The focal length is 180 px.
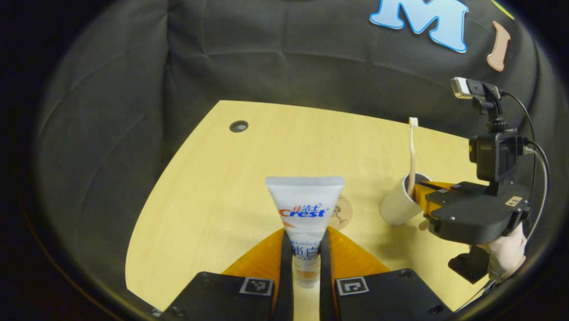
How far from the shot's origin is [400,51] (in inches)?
14.00

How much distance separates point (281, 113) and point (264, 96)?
0.146 m

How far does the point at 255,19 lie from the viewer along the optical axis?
378 mm

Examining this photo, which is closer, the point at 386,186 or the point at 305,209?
the point at 305,209

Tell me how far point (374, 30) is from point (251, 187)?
57.2cm

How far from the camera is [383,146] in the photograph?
1.406ft

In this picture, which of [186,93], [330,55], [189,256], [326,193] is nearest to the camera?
[326,193]

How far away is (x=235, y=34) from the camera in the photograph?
43.0 cm

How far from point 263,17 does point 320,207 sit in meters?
0.579

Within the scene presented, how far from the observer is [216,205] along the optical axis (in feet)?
1.159

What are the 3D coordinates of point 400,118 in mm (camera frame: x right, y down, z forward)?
(418, -169, 540)

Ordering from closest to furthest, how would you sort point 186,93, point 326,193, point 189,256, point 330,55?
point 326,193 → point 189,256 → point 330,55 → point 186,93

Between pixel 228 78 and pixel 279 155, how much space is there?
40.9 cm

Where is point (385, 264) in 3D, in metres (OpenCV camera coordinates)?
(0.178, 0.223, 0.244)

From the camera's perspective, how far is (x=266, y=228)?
0.322m

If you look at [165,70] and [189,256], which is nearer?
[189,256]

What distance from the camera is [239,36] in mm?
434

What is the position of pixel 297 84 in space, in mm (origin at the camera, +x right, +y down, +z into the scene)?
(38, -285, 550)

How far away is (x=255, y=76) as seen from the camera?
1.830 ft

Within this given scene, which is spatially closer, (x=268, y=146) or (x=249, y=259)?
(x=249, y=259)

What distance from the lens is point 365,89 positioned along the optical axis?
50.1cm

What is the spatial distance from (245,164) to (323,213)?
0.344m

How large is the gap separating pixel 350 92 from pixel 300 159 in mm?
320
